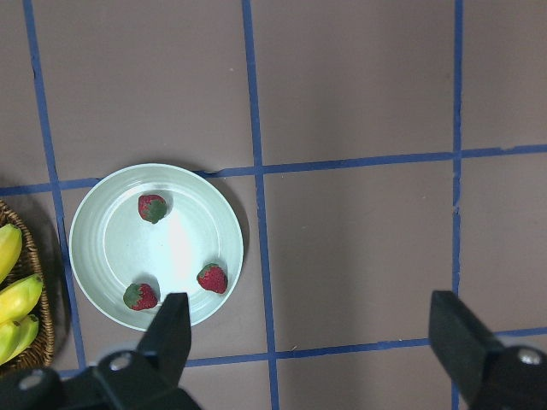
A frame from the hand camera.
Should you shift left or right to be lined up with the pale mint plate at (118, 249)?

Left

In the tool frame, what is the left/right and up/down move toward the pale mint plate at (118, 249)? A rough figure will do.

0.21 meters to the left, 0.08 meters down

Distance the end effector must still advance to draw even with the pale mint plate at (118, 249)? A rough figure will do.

Roughly 0.30 meters

